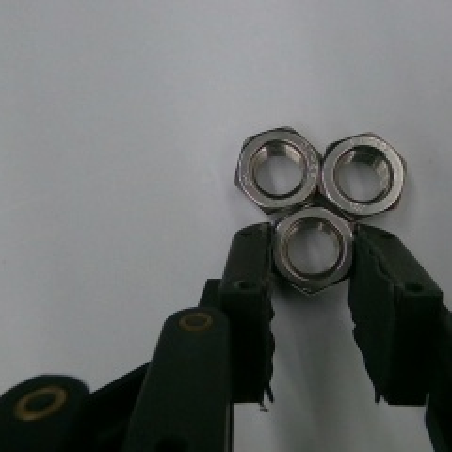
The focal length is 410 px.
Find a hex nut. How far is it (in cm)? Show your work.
Location: (313, 217)
Edge pixels: (313, 208), (313, 292)
Apparent size = 292 − 208 = 84 px
Physical size ≈ 1.9 cm
Depth = focal length × physical size ÷ apparent size = 410 × 1.9 ÷ 84 = 9.3 cm
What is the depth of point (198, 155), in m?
0.121
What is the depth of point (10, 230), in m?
0.122
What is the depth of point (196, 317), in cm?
6.9
